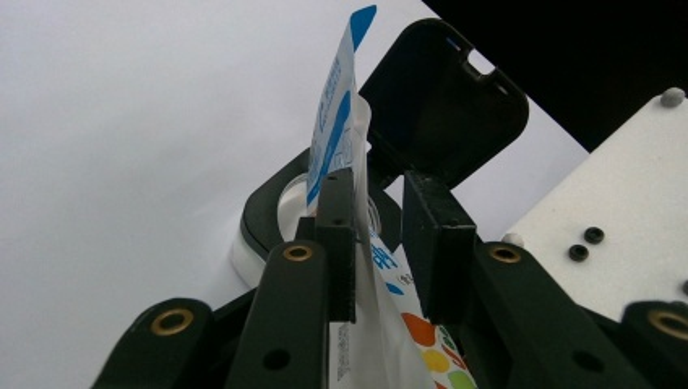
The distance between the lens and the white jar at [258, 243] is 164 millimeters.
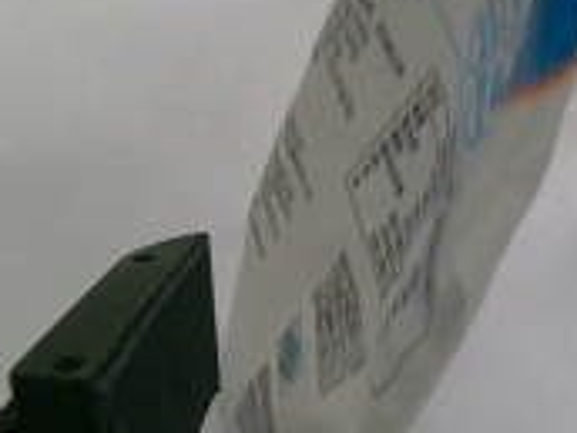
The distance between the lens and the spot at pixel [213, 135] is 241 millimeters.
